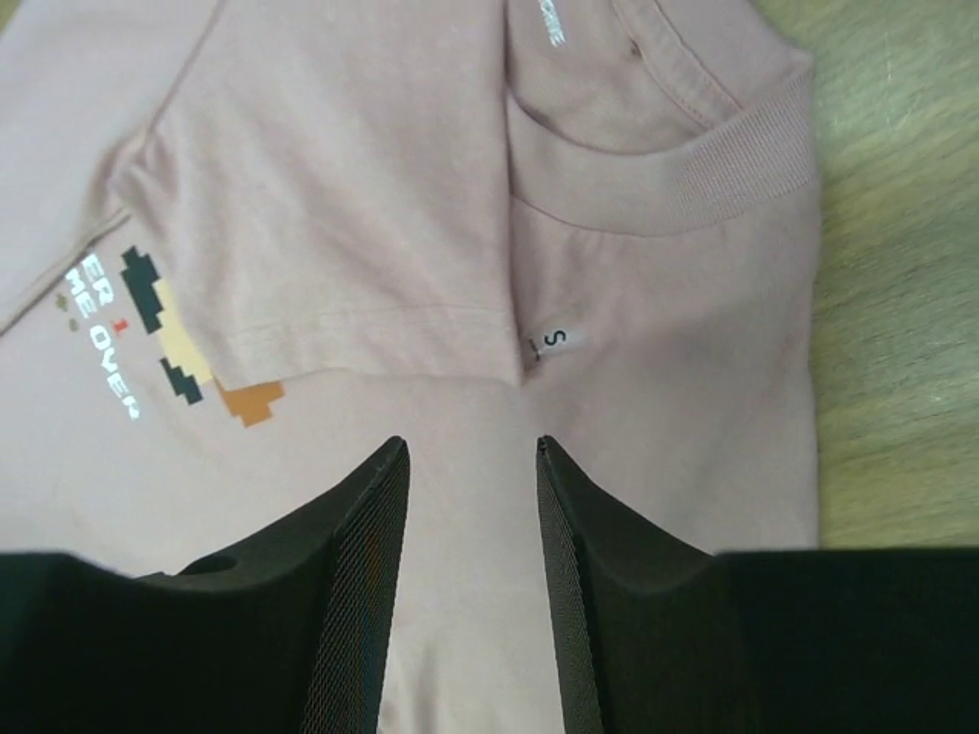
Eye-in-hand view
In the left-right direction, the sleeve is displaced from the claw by 17.9 centimetres left.
